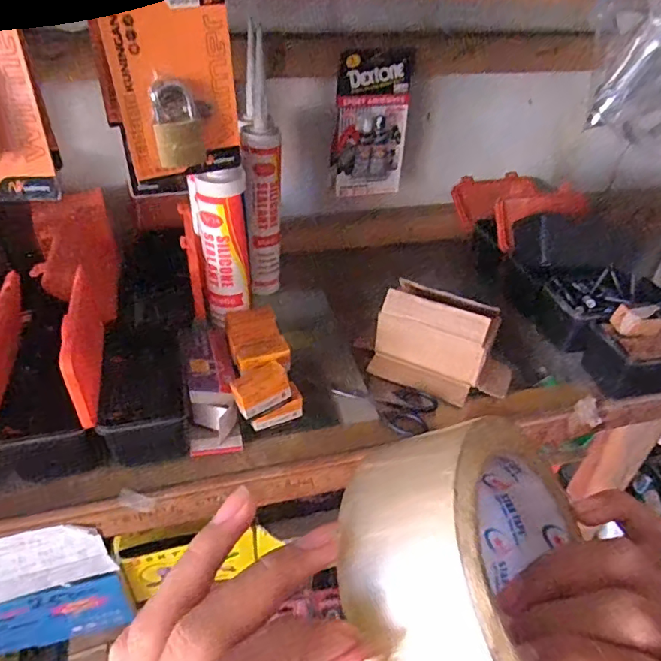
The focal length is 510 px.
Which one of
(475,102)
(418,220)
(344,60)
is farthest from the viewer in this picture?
(418,220)

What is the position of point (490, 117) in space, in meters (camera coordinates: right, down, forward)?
(0.239, -0.317, 0.764)

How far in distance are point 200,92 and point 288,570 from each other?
0.230m

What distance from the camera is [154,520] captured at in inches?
18.23

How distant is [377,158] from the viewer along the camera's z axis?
697 millimetres

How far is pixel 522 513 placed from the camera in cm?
22.2

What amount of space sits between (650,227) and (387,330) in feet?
2.140

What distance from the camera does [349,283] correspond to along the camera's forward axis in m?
0.835

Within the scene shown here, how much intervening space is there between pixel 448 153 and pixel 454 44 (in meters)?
0.156

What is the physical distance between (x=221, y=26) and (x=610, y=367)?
0.525 m

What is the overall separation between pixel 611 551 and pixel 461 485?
8.6 centimetres

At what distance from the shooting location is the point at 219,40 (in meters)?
0.252

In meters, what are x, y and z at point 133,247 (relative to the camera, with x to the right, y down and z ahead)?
(-0.271, -0.114, 0.696)

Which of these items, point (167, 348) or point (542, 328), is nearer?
point (167, 348)

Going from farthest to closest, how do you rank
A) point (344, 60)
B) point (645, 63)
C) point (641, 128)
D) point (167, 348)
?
point (344, 60)
point (167, 348)
point (641, 128)
point (645, 63)

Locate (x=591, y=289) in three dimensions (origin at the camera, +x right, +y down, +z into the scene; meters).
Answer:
(0.322, -0.050, 0.633)

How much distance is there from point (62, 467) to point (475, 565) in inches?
16.73

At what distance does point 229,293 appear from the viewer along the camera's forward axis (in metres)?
0.535

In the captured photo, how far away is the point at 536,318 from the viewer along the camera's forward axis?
0.670 metres

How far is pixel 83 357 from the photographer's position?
0.421 m

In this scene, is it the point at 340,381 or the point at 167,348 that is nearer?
the point at 167,348

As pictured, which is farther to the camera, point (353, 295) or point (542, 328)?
point (353, 295)

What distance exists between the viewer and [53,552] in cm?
45.3
